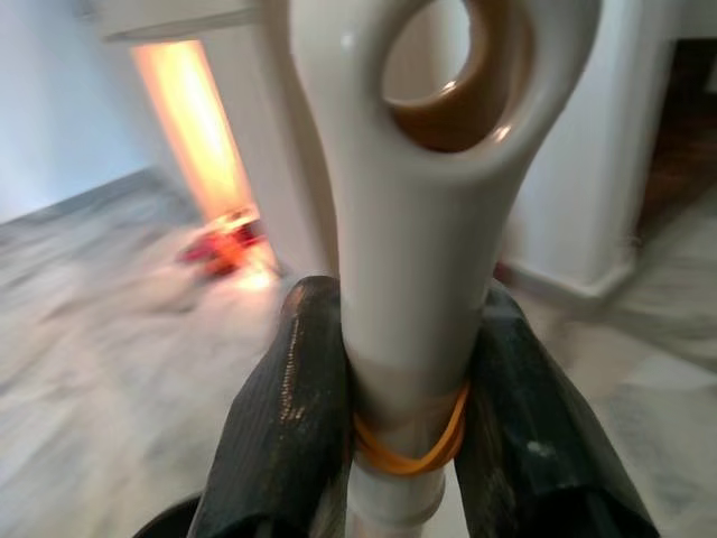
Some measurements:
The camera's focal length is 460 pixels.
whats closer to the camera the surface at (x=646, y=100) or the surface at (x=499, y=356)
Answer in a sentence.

The surface at (x=499, y=356) is closer.

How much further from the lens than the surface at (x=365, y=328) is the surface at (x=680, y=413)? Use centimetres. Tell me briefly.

Close to 82.9 centimeters.

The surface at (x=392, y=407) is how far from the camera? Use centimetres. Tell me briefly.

6.9 centimeters, roughly.

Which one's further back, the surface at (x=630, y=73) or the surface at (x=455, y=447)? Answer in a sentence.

The surface at (x=630, y=73) is further away.

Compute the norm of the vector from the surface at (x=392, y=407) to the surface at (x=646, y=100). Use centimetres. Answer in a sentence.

My estimate is 105.5 centimeters.

